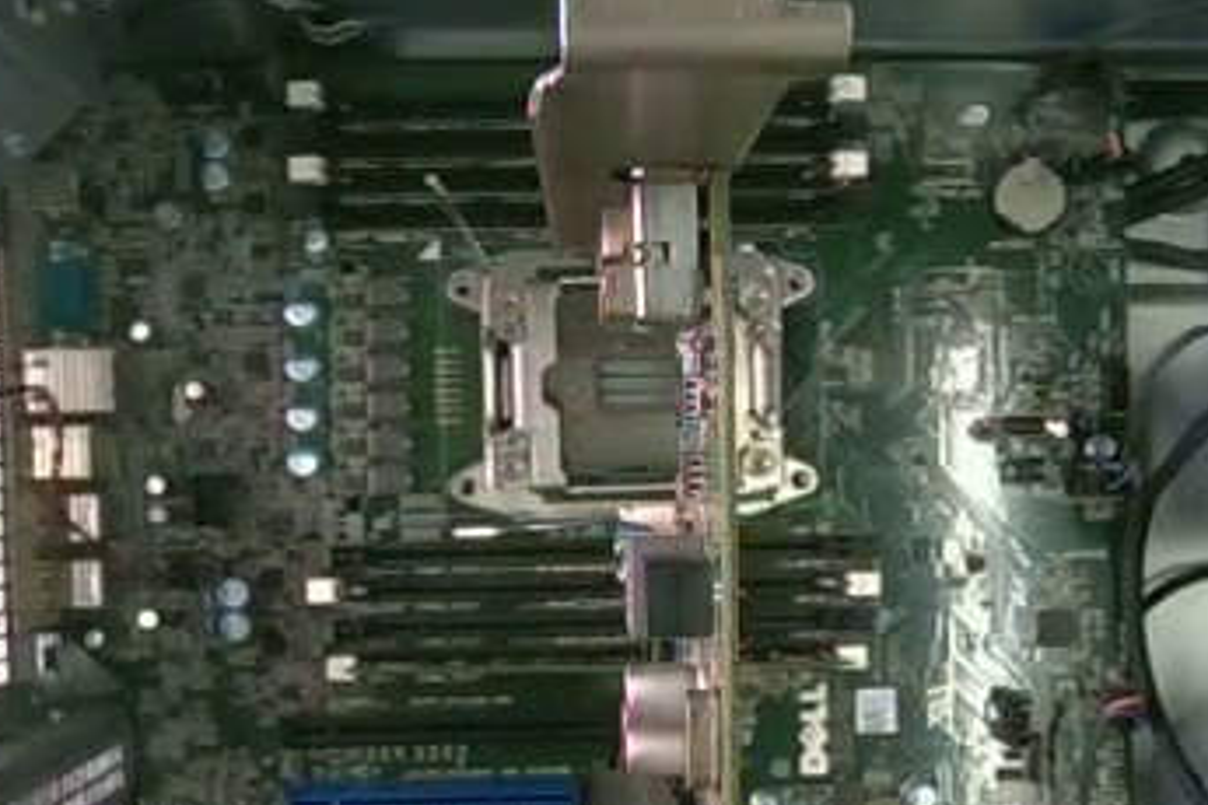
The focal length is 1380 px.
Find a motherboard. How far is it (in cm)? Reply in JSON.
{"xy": [355, 453], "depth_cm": 38.7}
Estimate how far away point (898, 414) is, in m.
0.393
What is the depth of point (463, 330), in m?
0.387
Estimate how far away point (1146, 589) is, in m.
0.405
